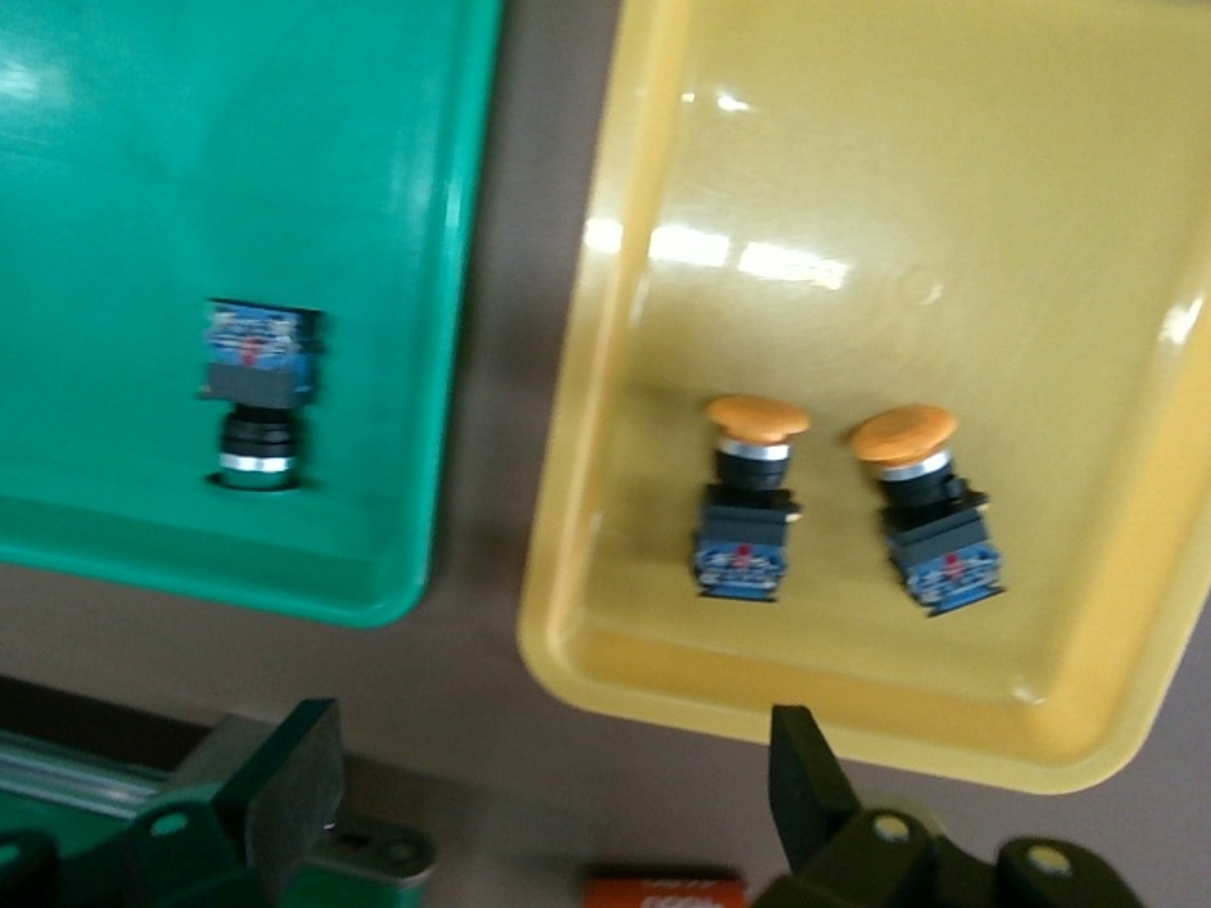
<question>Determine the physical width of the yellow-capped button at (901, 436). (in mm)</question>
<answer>Looks like 39 mm.</answer>
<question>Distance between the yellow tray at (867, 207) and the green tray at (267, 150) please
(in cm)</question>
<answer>approx 23.7 cm</answer>
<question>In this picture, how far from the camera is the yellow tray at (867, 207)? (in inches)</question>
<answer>11.1 in or so.</answer>
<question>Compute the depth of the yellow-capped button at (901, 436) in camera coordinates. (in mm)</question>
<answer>Estimated at 283 mm.</answer>
